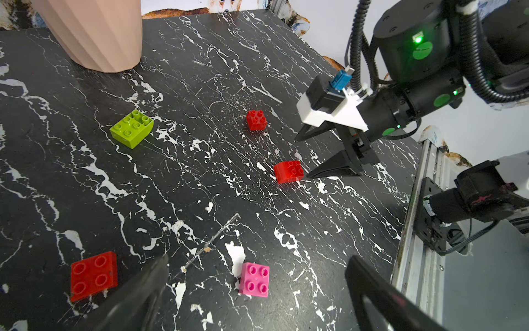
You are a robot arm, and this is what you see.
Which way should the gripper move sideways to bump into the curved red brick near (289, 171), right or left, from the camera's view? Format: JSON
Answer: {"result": "right"}
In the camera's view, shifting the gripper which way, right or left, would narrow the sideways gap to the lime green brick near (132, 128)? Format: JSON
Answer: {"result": "left"}
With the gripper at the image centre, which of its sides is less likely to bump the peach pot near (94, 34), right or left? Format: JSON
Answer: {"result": "right"}
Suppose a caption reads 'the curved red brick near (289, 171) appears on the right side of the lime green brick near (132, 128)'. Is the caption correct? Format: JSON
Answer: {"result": "yes"}
